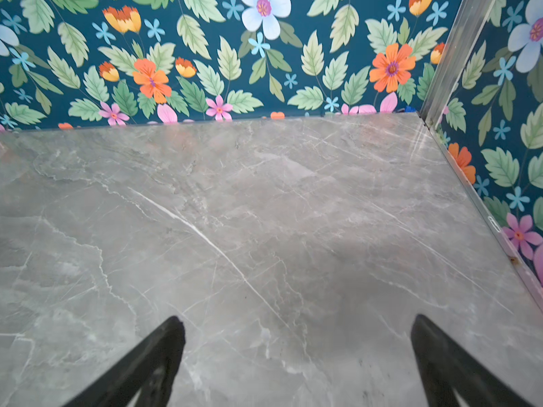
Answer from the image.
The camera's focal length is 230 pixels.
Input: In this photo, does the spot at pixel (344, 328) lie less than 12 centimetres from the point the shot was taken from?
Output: no
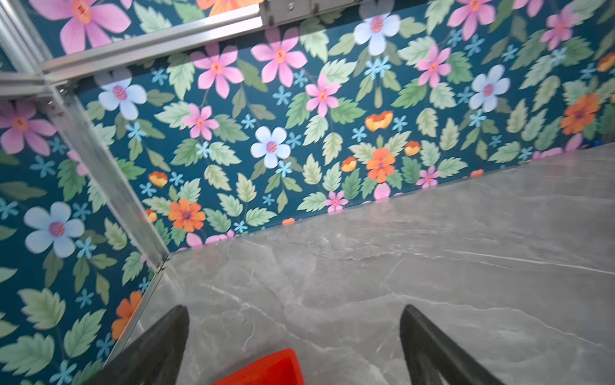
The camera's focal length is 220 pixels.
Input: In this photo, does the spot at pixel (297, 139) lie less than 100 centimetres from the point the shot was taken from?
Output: yes
